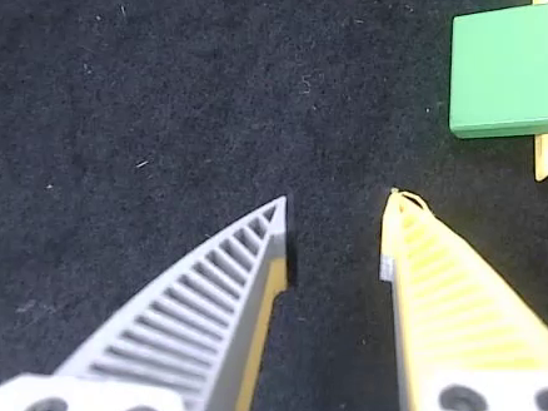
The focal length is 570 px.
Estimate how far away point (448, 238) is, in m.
0.115
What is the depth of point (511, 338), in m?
0.089
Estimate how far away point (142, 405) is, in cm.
7.0
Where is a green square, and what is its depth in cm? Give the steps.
Position in the image: (518, 59)
Endpoints: (512, 9), (521, 134)
Size in pixels = √((521 − 512)² + (134 − 9)²) = 125 px
Physical size ≈ 3.4 cm
Distance = focal length × physical size / size in pixels = 570 × 3.4 / 125 = 15.5 cm
